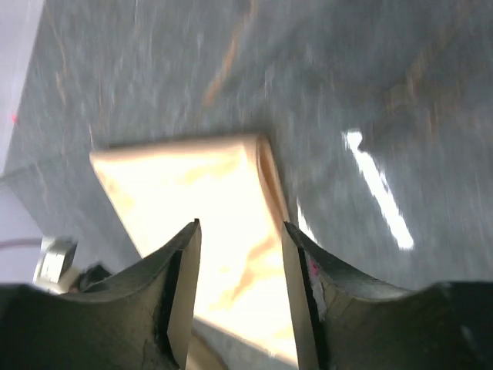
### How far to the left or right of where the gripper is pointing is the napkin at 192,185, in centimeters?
Left by 4.4 cm

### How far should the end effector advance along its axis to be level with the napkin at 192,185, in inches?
3.8 in

